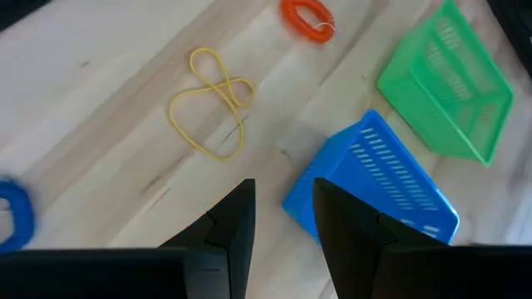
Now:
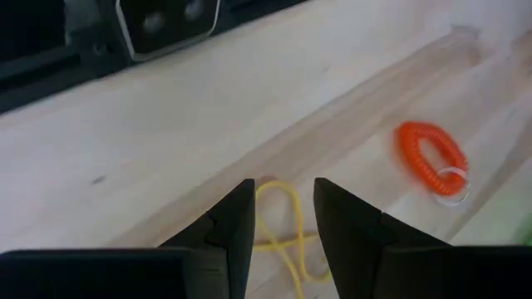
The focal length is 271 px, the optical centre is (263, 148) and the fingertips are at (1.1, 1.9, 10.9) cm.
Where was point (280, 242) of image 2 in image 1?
[216, 85]
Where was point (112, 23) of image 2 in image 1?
out of view
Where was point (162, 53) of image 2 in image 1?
out of view
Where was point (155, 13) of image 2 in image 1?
out of view
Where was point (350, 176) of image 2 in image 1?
[253, 41]
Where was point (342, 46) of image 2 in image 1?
out of view
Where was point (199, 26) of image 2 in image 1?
out of view
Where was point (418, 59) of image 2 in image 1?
out of view
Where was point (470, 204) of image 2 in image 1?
[341, 46]
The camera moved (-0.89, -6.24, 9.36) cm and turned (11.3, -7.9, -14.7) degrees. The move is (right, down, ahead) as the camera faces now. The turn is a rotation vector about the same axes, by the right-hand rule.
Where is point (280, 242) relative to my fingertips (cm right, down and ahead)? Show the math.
Match in image 1: (216, 85)
Lens distortion: small
Without the rotation = (216, 85) rotated by (-11.3, 7.9, 14.7) degrees = (264, 135)
Shift in y = 135 - 242 = -107 px
Pixels from centre = 135 - 148 = -13 px
Depth = (focal length * move down - pixels from centre * move ahead) / shift = (271 * (-6.24) - (-13) * 9.36) / (-107) = (-1691.04 - (-121.68)) / (-107) = -1569.36 / (-107) = 14.7 cm
Right of the camera = (x - centre x) * depth / focal length = (280 - 263) * 14.7 / 271 = 0.9 cm
Down from the camera = (y - centre y) * depth / focal length = (242 - 148) * 14.7 / 271 = 5.1 cm
Offset = (right, down, depth) - fingertips = (0.9, 5.1, 14.7) - (1.1, 1.9, 10.9) = (-0.2, 3.2, 3.8) cm
Would the fingertips close on that exact spot? no
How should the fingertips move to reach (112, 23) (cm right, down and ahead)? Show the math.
Match in image 1: out of view, so can't triangulate
Depth by eye ≈ 10.0 cm
Right of the camera = (x - centre x) * depth / focal length = (112 - 263) * 10.0 / 271 = -5.6 cm
Down from the camera = (y - centre y) * depth / focal length = (23 - 148) * 10.0 / 271 = -4.6 cm
Offset = (right, down, depth) - fingertips = (-5.6, -4.6, 10.0) - (1.1, 1.9, 10.9) = (-6.7, -6.5, -0.9) cm
Would the fingertips close on that exact spot? no
